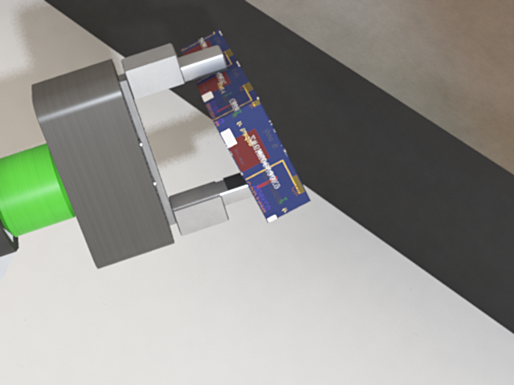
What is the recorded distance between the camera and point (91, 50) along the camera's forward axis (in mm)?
1264

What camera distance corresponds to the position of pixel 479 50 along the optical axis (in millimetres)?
2180

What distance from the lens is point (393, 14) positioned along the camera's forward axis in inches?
87.98

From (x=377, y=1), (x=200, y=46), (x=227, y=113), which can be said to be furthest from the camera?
(x=377, y=1)

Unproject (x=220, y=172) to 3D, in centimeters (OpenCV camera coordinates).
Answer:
(-3.9, -2.2, 117.5)

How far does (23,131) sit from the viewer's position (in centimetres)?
120.9

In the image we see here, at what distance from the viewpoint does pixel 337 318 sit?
1.083 metres

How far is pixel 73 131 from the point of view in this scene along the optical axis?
0.784m

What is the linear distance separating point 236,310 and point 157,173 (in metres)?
0.294

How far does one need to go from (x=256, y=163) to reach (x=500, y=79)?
57.94 inches

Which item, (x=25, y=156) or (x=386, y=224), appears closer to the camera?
(x=25, y=156)

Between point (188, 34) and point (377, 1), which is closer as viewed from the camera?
point (188, 34)

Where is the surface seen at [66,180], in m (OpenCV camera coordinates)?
(-0.139, -0.009, 0.799)

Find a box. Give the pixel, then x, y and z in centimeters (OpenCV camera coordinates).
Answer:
(249,134), at (-0.5, -4.0, 75.4)

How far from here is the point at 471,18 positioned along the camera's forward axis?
222.3cm

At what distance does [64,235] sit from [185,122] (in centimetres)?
18.6

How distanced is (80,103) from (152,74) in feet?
0.187

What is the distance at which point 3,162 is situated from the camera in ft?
2.660
